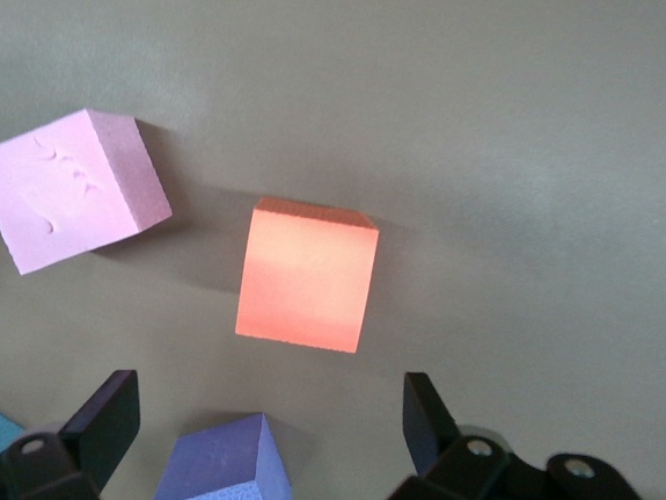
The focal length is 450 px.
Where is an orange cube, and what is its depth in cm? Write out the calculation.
Location: (309, 252)
Endpoints: (245, 264), (368, 284)
Size in pixels = sqrt((368 - 245)^2 + (284 - 264)^2) = 125 px
Real size: about 5.9 cm
Depth = focal length * real size / size in pixels = 450 * 5.9 / 125 = 21.2 cm
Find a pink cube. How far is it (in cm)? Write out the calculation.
Location: (70, 187)
Endpoints: (45, 127), (94, 247)
Size in pixels = sqrt((94 - 45)^2 + (247 - 127)^2) = 130 px
Real size: about 5.8 cm
Depth = focal length * real size / size in pixels = 450 * 5.8 / 130 = 20.1 cm
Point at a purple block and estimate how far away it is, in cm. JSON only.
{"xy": [229, 461], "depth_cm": 25.4}
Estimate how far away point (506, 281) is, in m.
0.274
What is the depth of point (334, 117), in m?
0.257
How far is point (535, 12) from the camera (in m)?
0.247
